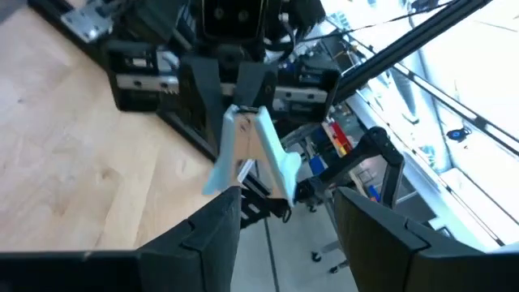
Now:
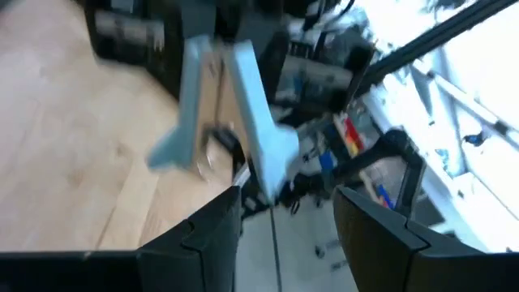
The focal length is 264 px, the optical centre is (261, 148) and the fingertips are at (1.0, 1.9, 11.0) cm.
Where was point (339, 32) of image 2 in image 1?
[311, 52]
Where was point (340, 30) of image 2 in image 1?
[309, 48]
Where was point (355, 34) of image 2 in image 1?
[325, 57]
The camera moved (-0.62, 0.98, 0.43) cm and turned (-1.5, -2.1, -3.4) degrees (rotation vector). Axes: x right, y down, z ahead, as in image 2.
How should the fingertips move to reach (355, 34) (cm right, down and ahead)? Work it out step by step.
In image 1: (325, 57)
Lens distortion: small
With the camera's turn undone = (325, 57) rotated by (1.5, 2.1, 3.4) degrees = (342, 53)
Parallax in y = 53 − 34 = 19 px
Pixels from centre = 53 − 148 = -95 px
Depth = (focal length × move down − pixels from centre × move ahead) ÷ parallax = (264 × 0.98 − (-95) × 0.43) ÷ 19 = (258.72 − (-40.85)) ÷ 19 = 299.57 ÷ 19 = 15.8 cm
Right of the camera = (x − centre x) × depth ÷ focal length = (355 − 261) × 15.8 ÷ 264 = 5.6 cm
Down from the camera = (y − centre y) × depth ÷ focal length = (34 − 148) × 15.8 ÷ 264 = -6.8 cm
From the fingertips = (right, down, depth) − fingertips = (5.6, -6.8, 15.8) − (1.0, 1.9, 11.0) = (4.6, -8.7, 4.8) cm
Between the fingers? no
